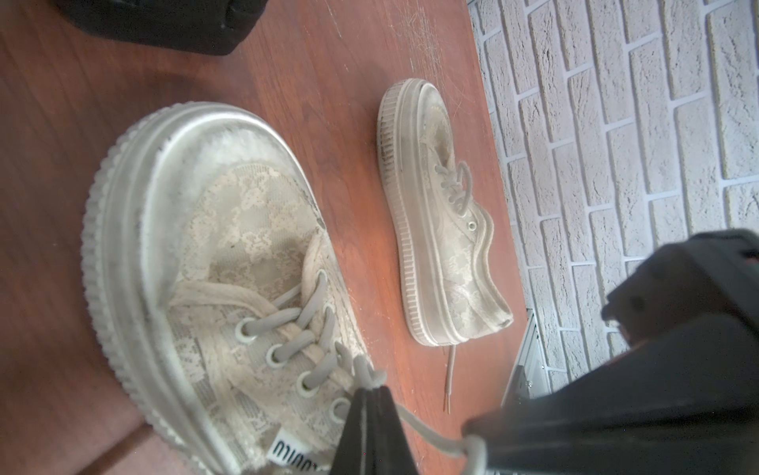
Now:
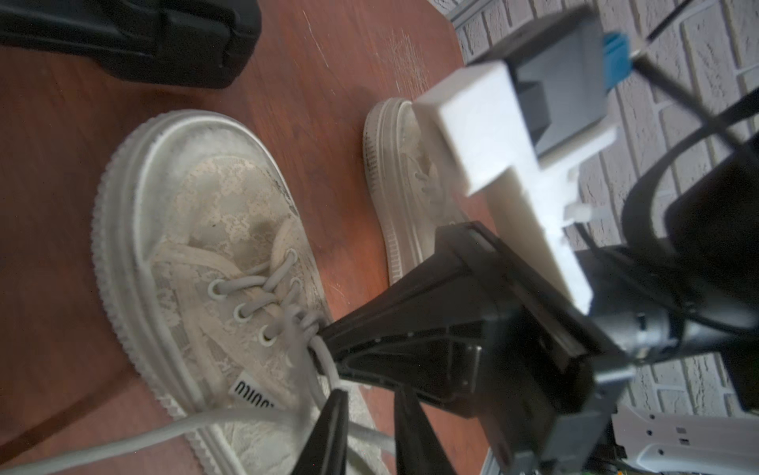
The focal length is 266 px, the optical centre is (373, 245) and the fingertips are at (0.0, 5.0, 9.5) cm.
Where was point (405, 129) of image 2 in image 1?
[426, 115]
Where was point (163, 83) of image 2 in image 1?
[147, 44]
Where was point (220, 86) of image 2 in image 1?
[220, 52]
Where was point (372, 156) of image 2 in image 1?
[387, 145]
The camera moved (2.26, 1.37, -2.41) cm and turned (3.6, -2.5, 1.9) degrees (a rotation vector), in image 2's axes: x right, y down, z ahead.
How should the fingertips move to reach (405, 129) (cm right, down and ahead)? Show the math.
Same point in image 1: (426, 115)
Lens distortion: small
Corrected for the turn = (426, 115) rotated by (-3.6, 2.5, -1.9) degrees = (432, 132)
Parallax in x = 432 - 405 = 27 px
Pixels from centre = 432 - 373 = 59 px
Depth = (focal length * move right - pixels from centre * move ahead) / parallax = (266 * 2.26 - 59 * (-2.41)) / 27 = (601.16 - (-142.19)) / 27 = 743.35 / 27 = 27.5 cm
Right of the camera ~ 3.3 cm
Down from the camera ~ -11.2 cm
From the fingertips = (right, down, depth) - fingertips = (3.3, -11.2, 27.5) - (0.0, 5.0, 9.5) = (3.3, -16.2, 18.0) cm
If I closed now, would that point be between the fingertips? no
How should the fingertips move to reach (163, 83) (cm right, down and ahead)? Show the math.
Same point in image 1: (147, 44)
Lens distortion: small
Corrected for the turn = (147, 44) rotated by (-3.6, 2.5, -1.9) degrees = (169, 82)
Parallax in x = 169 - 163 = 6 px, too small to triangulate
Estimated depth ~ 15.8 cm
Right of the camera ~ -12.5 cm
Down from the camera ~ -9.0 cm
From the fingertips = (right, down, depth) - fingertips = (-12.5, -9.0, 15.8) - (0.0, 5.0, 9.5) = (-12.5, -14.0, 6.3) cm
If I closed now, would that point be between the fingertips? no
